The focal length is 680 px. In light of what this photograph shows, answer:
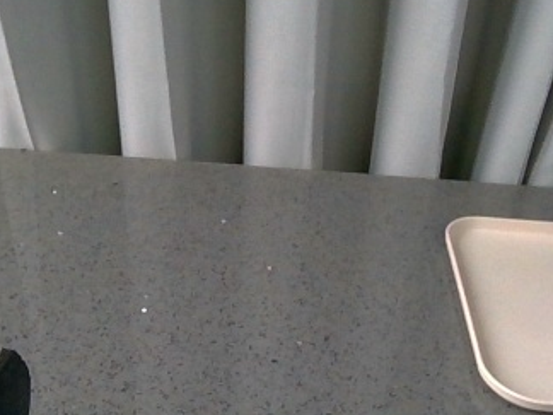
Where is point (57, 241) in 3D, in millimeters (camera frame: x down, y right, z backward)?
(29, -184, -561)

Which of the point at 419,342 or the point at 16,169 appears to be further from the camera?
the point at 16,169

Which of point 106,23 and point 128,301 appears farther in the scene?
point 106,23

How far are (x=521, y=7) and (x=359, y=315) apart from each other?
1.019 ft

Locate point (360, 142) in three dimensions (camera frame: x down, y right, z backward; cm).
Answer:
(-6.6, 8.7, -71.5)

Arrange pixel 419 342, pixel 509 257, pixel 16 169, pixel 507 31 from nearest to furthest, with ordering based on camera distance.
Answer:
pixel 419 342
pixel 509 257
pixel 507 31
pixel 16 169

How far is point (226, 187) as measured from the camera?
658 mm

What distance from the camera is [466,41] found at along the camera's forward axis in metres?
0.640

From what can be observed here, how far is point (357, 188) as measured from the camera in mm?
670

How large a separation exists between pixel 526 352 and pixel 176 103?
1.280ft

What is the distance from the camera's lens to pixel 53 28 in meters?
0.654

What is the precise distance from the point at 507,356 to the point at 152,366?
0.237 meters

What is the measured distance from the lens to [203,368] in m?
0.437

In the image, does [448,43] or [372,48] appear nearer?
[448,43]

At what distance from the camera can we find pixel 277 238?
1.905 feet

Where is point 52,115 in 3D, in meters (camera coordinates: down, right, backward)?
(-0.095, -0.233, -0.697)

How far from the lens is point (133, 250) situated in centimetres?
55.3

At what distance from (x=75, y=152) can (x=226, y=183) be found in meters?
0.181

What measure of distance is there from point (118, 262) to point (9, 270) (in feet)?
0.278

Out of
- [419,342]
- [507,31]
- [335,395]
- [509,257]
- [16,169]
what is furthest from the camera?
[16,169]

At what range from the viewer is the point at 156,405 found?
40.6cm

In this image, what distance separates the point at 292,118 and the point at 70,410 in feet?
1.202

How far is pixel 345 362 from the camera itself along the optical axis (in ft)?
1.470
